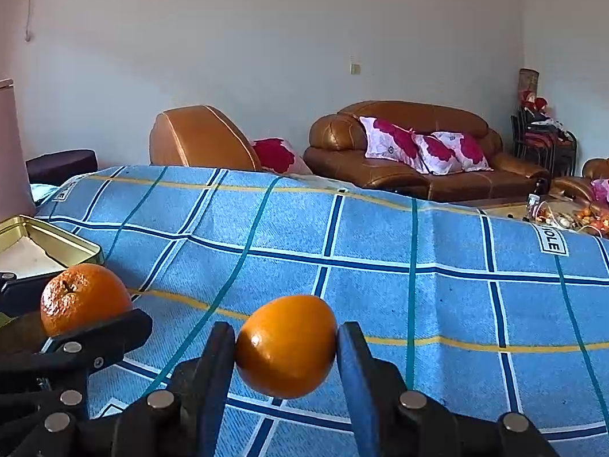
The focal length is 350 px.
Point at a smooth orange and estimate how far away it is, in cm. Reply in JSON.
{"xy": [286, 344], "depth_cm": 11.1}
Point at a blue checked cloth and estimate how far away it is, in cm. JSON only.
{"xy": [494, 316], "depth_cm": 24.2}
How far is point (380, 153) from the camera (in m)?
2.242
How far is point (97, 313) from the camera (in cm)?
13.4
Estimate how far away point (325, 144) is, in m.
2.504
